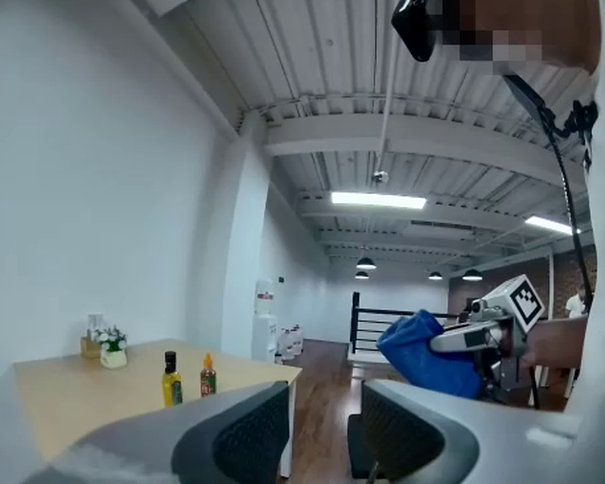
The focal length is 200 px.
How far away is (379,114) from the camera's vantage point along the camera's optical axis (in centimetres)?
183.6

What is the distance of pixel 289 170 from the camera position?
3.066 meters

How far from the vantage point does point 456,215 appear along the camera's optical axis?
120.54 inches

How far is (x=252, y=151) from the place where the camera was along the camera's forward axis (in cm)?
191.1

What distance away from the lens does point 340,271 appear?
4.890 meters

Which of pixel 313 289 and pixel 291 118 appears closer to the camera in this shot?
pixel 291 118

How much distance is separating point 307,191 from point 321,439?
3.464 metres

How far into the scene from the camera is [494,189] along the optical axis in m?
2.331

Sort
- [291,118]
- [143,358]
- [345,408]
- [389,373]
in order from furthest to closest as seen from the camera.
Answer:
[389,373] > [291,118] > [345,408] > [143,358]

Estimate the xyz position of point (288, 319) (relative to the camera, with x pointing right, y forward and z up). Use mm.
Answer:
(-272, 3514, -1444)

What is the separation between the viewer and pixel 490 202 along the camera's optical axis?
2652mm

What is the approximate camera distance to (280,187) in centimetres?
300.2

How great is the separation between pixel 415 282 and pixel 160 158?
5.199 m

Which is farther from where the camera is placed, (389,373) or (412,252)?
(412,252)

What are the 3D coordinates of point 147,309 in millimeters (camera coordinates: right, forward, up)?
(-1002, 1058, -390)

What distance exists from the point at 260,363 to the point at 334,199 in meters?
2.070

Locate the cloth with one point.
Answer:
(429, 356)

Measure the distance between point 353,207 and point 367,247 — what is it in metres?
1.560
